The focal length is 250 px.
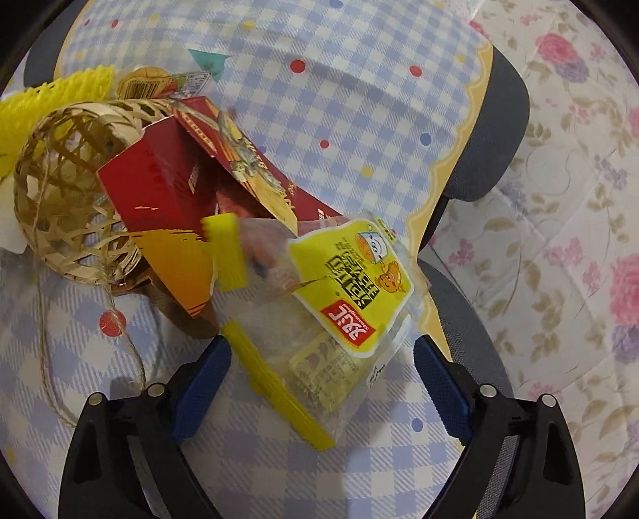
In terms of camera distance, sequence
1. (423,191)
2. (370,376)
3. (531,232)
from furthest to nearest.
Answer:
(531,232)
(423,191)
(370,376)

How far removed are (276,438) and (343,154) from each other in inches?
9.91

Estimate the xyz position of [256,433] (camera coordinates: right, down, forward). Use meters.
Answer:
(-0.030, 0.073, 0.091)

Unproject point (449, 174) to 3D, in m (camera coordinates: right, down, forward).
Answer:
(0.155, -0.119, 0.254)

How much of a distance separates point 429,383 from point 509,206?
1.308 feet

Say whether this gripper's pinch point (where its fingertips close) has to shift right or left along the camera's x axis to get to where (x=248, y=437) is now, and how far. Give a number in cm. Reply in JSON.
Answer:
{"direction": "left", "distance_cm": 3.4}

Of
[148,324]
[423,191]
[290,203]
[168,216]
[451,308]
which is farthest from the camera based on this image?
[423,191]

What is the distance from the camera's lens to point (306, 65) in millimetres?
176

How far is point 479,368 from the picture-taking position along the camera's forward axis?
0.616 ft

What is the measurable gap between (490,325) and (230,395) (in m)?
0.42

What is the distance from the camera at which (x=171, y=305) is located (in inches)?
4.39

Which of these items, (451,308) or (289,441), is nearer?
(289,441)

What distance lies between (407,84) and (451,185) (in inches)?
5.32

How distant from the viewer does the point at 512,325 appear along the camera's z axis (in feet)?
1.04

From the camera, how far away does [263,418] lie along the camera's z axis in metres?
0.10

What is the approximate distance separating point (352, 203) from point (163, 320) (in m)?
0.22

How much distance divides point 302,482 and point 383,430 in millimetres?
58

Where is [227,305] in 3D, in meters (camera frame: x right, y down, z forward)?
(-0.052, 0.018, 0.128)

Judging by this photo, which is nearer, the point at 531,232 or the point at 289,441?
the point at 289,441

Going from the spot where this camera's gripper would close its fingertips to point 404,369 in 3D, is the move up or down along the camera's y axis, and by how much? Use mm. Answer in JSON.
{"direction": "down", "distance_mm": 32}

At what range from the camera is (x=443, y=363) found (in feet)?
0.28

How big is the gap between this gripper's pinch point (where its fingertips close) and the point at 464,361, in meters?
0.15

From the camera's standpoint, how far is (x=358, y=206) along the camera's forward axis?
264mm

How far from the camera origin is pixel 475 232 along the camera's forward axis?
15.29 inches

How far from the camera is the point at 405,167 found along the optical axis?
9.75 inches

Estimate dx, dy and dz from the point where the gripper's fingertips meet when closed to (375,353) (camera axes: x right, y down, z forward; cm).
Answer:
(3.1, 1.1, 1.0)
